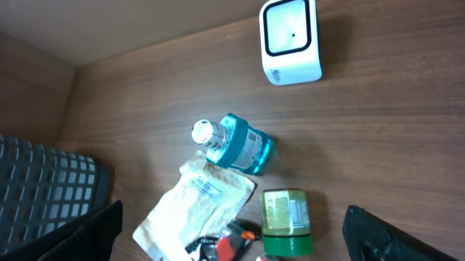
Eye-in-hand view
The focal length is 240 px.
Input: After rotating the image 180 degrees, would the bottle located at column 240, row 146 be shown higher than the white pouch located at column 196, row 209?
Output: no
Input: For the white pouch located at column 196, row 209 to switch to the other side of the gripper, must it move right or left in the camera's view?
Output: right
